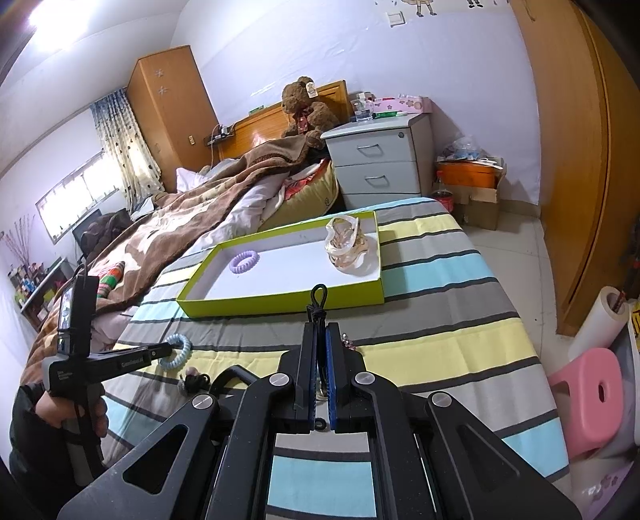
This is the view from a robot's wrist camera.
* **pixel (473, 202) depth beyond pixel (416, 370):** 0.786 m.
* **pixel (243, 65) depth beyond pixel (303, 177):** 0.341 m.
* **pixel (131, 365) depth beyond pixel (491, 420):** 0.050 m.
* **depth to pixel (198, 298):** 0.343 m.
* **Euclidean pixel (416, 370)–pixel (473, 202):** 1.091 m.
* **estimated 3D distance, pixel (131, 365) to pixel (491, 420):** 0.300 m.
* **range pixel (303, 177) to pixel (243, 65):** 1.362 m.
